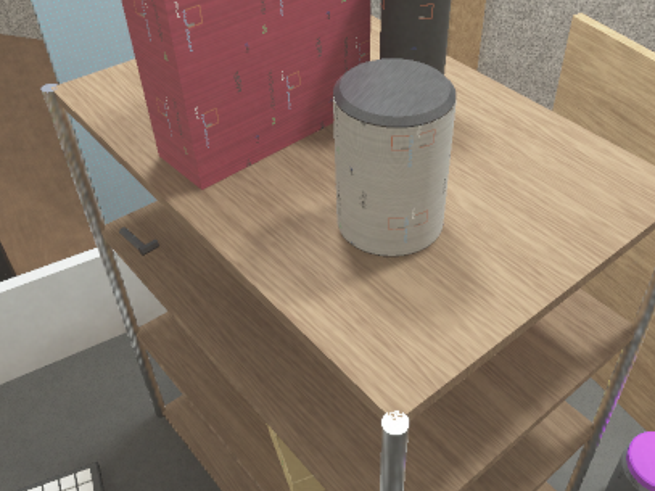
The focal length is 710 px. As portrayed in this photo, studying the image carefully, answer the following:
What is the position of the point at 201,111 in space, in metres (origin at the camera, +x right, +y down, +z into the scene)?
(-0.085, -0.091, 0.490)

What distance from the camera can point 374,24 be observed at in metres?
0.716

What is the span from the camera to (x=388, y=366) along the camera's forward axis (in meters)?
0.405

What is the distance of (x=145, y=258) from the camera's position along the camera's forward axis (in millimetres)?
715

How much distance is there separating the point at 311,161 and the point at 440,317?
0.182 m

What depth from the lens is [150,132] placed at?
584 millimetres

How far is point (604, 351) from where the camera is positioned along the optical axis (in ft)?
1.995

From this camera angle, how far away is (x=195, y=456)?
0.930m

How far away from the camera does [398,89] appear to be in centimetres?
41.6

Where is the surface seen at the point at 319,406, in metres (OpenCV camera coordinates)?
(-0.006, 0.132, 0.581)

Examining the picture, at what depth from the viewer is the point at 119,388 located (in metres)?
1.015

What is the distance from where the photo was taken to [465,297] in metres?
0.442

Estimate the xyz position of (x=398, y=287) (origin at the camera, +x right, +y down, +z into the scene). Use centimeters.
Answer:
(4.5, 2.7, 45.0)
